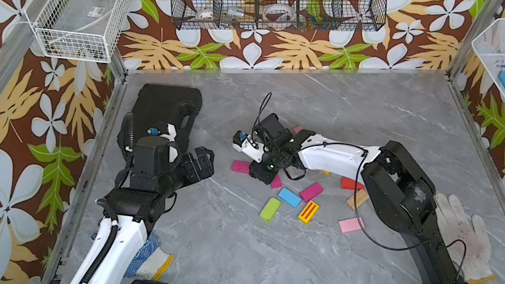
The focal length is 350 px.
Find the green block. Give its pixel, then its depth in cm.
(267, 213), 90.2 cm
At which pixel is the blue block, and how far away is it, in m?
(292, 199), 0.922 m
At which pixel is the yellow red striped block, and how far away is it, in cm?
(309, 211), 90.0 cm
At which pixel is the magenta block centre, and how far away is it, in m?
(312, 191), 0.949 m
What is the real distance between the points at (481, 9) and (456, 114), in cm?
33.0
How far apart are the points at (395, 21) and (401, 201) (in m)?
0.72
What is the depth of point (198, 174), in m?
0.73
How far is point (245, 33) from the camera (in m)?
1.16
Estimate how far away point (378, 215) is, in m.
0.60
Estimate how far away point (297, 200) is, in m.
0.92
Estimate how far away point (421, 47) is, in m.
1.19
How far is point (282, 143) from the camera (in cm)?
79.8
